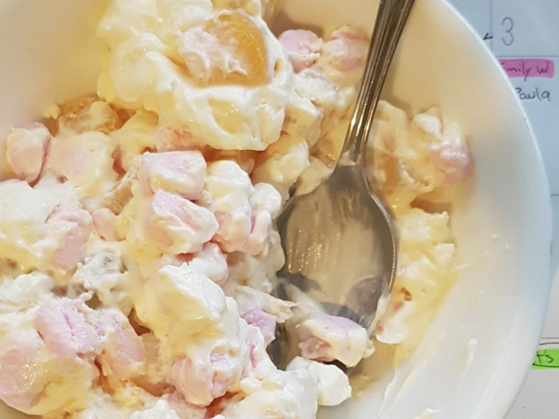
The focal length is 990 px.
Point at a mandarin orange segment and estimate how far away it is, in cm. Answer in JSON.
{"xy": [227, 51], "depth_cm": 24.4}
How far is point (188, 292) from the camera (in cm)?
23.0
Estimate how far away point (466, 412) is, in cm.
23.5
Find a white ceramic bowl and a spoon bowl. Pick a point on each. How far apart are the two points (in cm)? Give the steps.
White ceramic bowl: at (61, 66), depth ~ 25.8 cm
Spoon bowl: at (340, 247), depth ~ 26.1 cm
Offset in the image plane ~ 8.7 cm
Depth offset = 26.1 - 25.8 = 0.3 cm
Distance = sqrt(offset in the image plane**2 + depth offset**2) = sqrt(8.7**2 + 0.3**2) = 8.7 cm
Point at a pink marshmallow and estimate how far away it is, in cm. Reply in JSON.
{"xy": [19, 373], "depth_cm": 23.0}
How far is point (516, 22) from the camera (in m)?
0.289
